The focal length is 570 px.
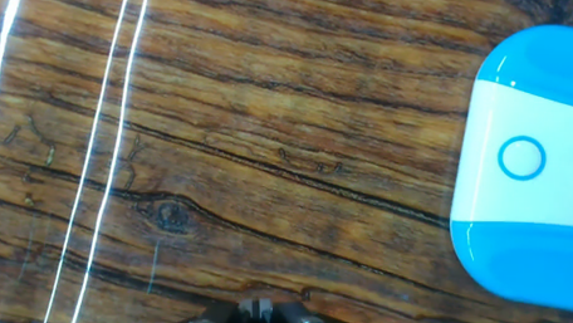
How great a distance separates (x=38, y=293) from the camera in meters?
0.362

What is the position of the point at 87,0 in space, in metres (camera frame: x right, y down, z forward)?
(-0.128, -0.104, 0.360)

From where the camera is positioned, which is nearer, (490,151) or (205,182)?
(490,151)

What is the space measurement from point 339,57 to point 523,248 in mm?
160

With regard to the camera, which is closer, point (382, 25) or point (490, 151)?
point (490, 151)

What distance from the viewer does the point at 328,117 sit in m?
0.368

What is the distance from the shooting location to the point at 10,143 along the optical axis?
35.9cm

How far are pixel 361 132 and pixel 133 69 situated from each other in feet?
0.499

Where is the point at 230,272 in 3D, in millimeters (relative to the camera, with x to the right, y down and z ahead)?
(-36, 71, 366)

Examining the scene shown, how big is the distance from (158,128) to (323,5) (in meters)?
0.133

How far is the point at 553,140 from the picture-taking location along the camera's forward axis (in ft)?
1.105

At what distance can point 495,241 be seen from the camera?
0.343m

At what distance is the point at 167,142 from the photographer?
36.2 centimetres

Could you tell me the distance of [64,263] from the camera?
0.361 m

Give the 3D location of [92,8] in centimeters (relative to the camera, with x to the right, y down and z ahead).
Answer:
(-12.5, -9.9, 36.0)

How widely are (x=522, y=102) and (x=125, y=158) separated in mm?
246

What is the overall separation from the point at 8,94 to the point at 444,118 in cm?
28.0

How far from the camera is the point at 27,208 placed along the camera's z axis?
14.17 inches

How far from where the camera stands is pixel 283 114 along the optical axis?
1.204 feet

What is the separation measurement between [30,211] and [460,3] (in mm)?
306
